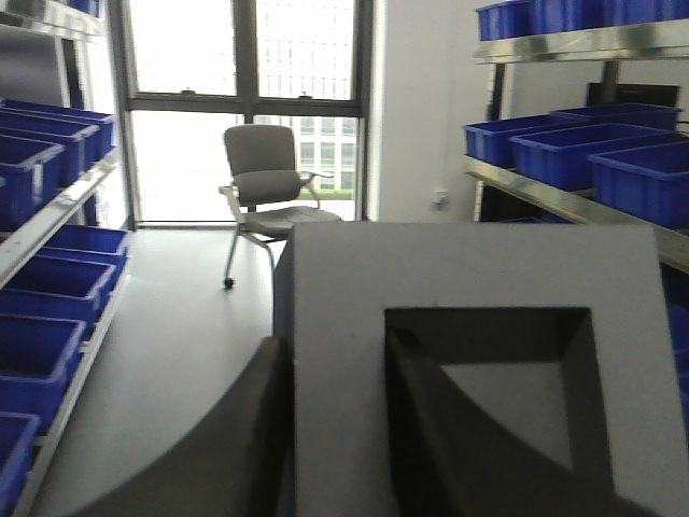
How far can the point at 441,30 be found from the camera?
3.265 metres

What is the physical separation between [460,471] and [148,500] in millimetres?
38

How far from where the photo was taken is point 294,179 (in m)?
2.831

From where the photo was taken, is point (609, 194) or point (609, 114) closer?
point (609, 194)

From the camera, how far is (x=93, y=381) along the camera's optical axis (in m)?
1.955

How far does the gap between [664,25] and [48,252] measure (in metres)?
2.171

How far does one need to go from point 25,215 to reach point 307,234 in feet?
4.387

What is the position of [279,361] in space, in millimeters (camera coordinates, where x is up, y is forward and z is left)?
(-24, 102, 10)

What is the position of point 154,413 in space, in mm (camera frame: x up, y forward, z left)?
(-593, 1793, 599)

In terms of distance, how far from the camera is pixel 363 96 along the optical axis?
3642 millimetres

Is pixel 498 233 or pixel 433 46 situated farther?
pixel 433 46

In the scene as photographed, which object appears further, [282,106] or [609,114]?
[282,106]

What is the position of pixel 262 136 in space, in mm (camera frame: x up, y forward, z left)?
(512, 2734, 366)

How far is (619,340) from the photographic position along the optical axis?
0.136 metres

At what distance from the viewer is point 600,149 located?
1829 millimetres

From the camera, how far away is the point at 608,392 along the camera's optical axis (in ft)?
0.436

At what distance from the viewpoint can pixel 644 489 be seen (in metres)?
0.126

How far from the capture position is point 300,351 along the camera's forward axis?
0.113 metres

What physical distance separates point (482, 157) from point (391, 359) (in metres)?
2.467

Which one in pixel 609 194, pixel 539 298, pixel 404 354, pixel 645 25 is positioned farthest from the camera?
pixel 609 194

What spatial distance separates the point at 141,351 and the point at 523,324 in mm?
2222

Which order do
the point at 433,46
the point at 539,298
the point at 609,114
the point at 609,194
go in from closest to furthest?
1. the point at 539,298
2. the point at 609,194
3. the point at 609,114
4. the point at 433,46

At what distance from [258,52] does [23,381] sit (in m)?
2.745
